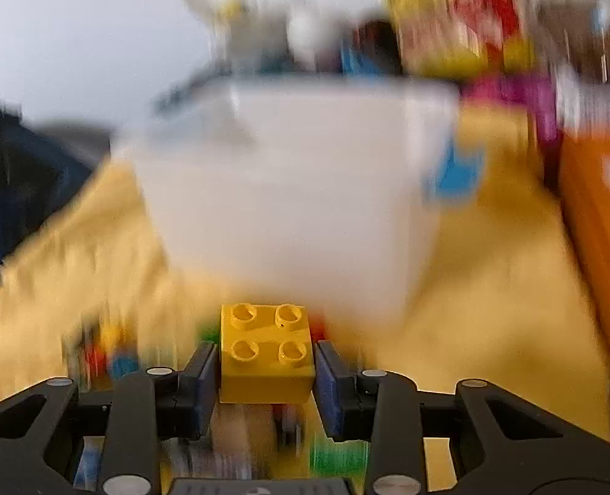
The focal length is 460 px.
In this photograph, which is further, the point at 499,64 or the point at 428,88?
the point at 428,88

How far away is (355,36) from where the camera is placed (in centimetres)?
65.7

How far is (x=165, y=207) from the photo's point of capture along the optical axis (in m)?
0.385

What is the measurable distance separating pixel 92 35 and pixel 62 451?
1.047 meters

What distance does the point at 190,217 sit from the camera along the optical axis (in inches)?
14.79

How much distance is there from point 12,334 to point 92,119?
79.0 cm

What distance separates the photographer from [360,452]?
248 mm

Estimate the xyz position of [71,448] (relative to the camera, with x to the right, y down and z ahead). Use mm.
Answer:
(-44, 39, 73)

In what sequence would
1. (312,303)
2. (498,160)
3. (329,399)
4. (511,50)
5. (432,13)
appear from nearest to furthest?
(329,399) < (312,303) < (498,160) < (511,50) < (432,13)

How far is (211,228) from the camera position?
0.372 meters

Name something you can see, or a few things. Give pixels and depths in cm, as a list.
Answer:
- yellow four-stud brick (265, 351): 12.8 cm
- white bin (294, 189): 30.2 cm

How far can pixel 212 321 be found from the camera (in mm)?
378

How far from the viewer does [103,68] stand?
0.922 m

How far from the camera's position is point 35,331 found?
0.383 meters

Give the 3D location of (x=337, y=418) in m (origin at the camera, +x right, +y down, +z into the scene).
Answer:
(0.008, 0.038, 0.097)

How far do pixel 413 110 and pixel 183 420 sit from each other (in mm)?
368

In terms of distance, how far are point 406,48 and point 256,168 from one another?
0.452 meters

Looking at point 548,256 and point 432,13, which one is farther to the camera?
point 432,13
